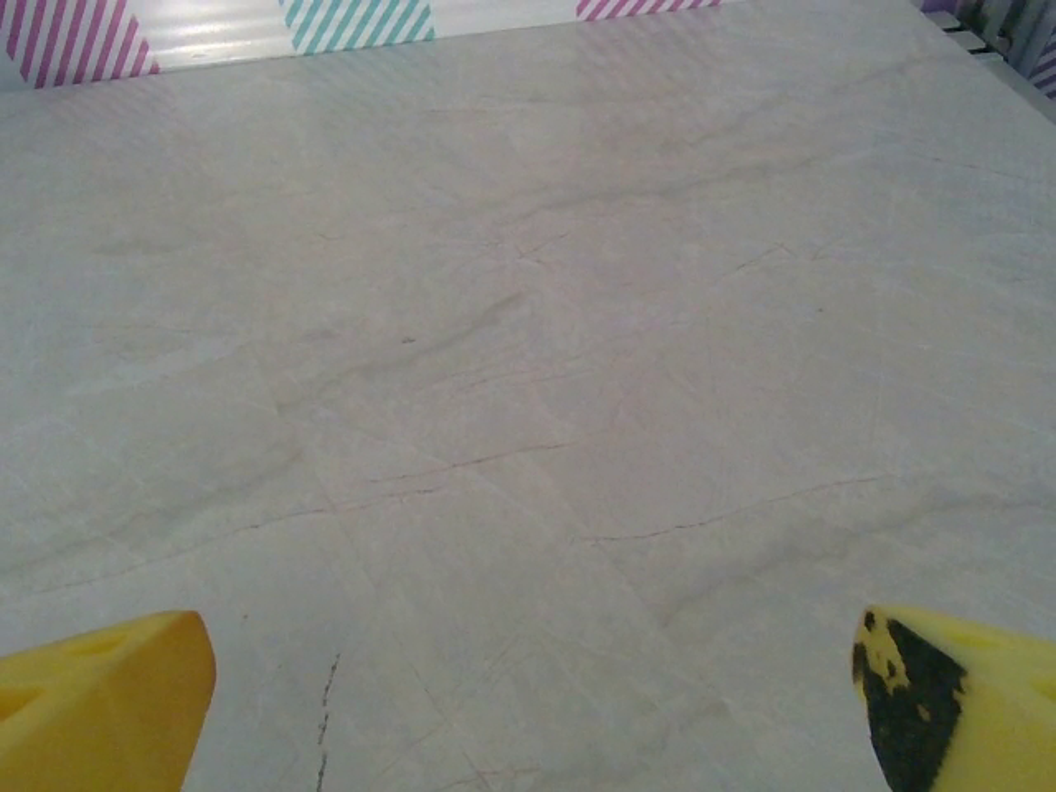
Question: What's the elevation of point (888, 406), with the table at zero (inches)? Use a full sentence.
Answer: Relative to the table, the height of point (888, 406) is 0.0 inches.

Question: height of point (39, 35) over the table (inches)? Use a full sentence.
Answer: Measured up from the table, point (39, 35) is at 1.0 inches.

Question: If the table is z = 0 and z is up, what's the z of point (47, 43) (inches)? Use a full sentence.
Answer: Relative to the table, the height of point (47, 43) is 0.8 inches.

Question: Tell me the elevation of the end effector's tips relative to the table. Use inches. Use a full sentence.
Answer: The fingertips are 2.7 inches off the table.

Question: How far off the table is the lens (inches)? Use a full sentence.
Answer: The camera is 6.4 inches above the table.

